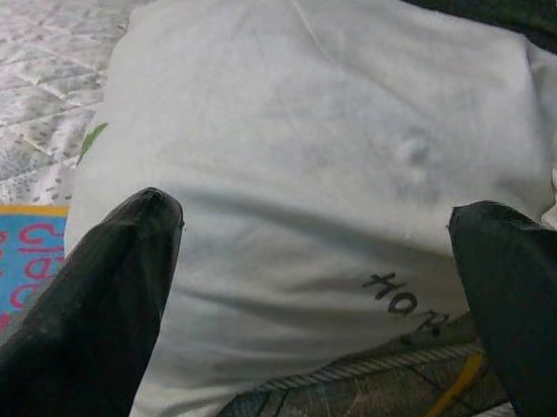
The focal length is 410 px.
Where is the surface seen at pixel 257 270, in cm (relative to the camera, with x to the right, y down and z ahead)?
(-1.0, 2.9, 19.3)

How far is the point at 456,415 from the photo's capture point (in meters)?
0.29

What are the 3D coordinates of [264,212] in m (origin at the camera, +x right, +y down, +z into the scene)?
(-0.007, 0.002, 0.189)

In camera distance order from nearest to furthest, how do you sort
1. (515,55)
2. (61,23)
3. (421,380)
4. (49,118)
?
(515,55) → (421,380) → (49,118) → (61,23)

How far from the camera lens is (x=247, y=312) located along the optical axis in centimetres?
19.9

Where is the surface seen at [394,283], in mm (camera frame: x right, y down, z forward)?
(56, 36, 199)

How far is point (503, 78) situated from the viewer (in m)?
0.21

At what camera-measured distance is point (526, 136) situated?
0.20 m

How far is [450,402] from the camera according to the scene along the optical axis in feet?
0.91

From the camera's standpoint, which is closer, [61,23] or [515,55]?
[515,55]

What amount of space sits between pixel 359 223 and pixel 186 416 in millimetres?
133

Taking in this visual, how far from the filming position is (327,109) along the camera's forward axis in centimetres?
20.5

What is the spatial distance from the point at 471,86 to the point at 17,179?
38.8 cm

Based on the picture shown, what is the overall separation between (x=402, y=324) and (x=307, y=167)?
0.329 ft

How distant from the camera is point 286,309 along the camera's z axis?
19.9cm

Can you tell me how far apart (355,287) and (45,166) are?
35.2 centimetres

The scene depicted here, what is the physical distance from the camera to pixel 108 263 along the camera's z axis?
6.6 cm

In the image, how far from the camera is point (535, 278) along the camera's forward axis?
69 millimetres

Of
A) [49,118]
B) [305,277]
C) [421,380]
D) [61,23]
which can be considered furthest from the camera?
[61,23]

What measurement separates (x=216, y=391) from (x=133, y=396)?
6.11 inches

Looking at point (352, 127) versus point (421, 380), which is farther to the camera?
point (421, 380)

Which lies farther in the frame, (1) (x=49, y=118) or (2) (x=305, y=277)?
(1) (x=49, y=118)

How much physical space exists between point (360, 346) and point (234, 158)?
0.12 m
